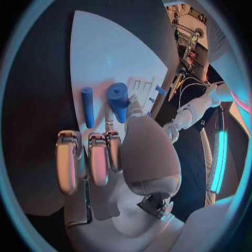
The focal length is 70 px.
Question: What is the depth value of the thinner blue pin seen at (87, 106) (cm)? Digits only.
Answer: 8.1

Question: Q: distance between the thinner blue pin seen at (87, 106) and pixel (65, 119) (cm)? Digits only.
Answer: 4.2

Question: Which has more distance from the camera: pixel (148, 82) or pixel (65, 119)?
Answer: pixel (148, 82)

